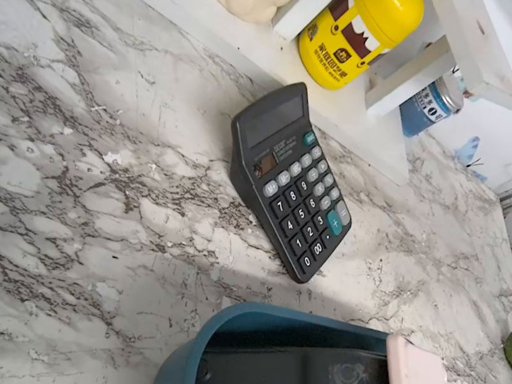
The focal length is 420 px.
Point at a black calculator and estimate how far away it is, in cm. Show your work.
Pixel: (282, 176)
Edges: (257, 101), (316, 271)
Span in the image = sqrt((316 - 257)^2 + (271 - 101)^2) = 180 px
Physical span ≈ 14.2 cm
Depth = focal length * physical span / span in the image = 420 * 14.2 / 180 = 33.1 cm
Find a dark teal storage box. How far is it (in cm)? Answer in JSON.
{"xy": [252, 323], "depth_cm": 25.7}
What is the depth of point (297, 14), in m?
0.421
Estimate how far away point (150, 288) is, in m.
0.276
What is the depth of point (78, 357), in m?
0.235
